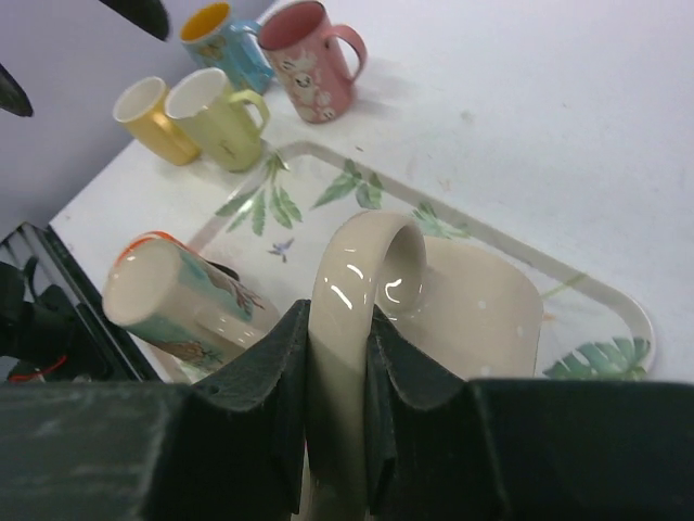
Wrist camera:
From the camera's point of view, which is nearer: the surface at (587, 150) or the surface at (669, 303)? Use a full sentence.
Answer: Between the surface at (587, 150) and the surface at (669, 303), the one that comes first in depth is the surface at (669, 303).
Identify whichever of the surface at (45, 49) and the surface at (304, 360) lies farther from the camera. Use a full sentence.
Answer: Between the surface at (45, 49) and the surface at (304, 360), the object deeper in the scene is the surface at (45, 49).
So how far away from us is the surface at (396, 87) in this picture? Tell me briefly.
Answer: The surface at (396, 87) is at a depth of 553 mm.
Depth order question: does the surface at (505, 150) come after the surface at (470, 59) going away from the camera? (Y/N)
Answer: N
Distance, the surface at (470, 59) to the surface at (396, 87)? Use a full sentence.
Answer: The real-world distance between the surface at (470, 59) and the surface at (396, 87) is approximately 97 mm.
